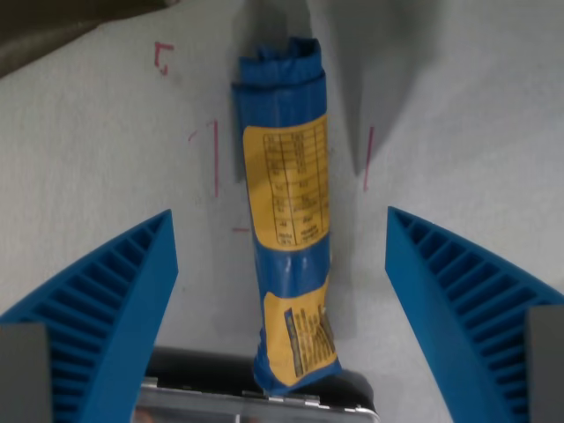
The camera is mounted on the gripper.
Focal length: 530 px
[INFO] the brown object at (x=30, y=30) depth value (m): 0.194
